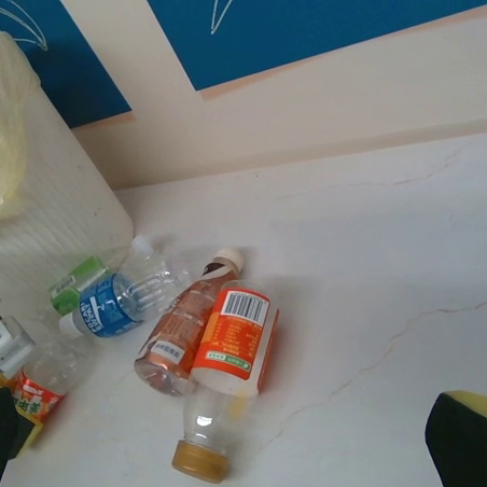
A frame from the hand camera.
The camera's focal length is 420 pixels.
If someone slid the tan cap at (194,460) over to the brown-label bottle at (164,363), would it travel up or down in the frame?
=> Up
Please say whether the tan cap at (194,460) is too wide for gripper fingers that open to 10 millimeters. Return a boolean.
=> True
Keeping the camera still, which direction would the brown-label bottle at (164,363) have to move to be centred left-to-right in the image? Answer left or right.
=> Right
